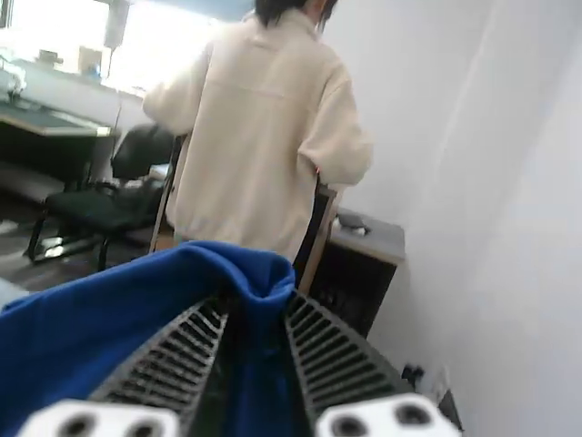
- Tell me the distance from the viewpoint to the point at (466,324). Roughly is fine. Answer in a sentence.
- The point at (466,324) is at a depth of 1.6m.
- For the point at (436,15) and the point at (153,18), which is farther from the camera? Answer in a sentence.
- For the point at (436,15) versus the point at (153,18), the deeper object is the point at (153,18).
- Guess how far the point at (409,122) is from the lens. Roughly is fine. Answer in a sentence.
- The distance between the camera and the point at (409,122) comes out to 2.1m.
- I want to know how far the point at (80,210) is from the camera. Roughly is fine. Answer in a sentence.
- Along the camera's viewing axis, the point at (80,210) is 2.1m out.
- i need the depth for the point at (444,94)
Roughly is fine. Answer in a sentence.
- The range from the camera to the point at (444,94) is 2.0m.
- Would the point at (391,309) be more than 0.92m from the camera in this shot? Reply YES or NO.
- YES
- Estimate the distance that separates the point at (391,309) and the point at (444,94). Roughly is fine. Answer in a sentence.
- Measured in 3D, the distance from the point at (391,309) to the point at (444,94) is 1.1m.
